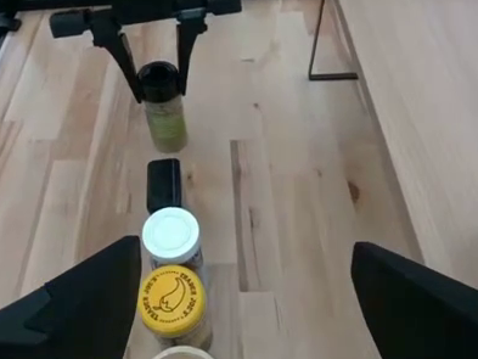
Are my finger tips less than 300 mm off from the lid near (170, 301)? yes
What side-to-side motion aligns the claw with the jar near (157, 76)? Report lengths in millimetres. 68 mm left
Ignoring left-right and up-down, how far ahead of the fingers along the gripper's axis is the jar near (157, 76)? Report lengths in millimetres. about 335 mm
Report the jar near (157, 76)'s offset above or below the gripper's aim line in the gripper frame. Report lengths in millimetres. 22 mm up
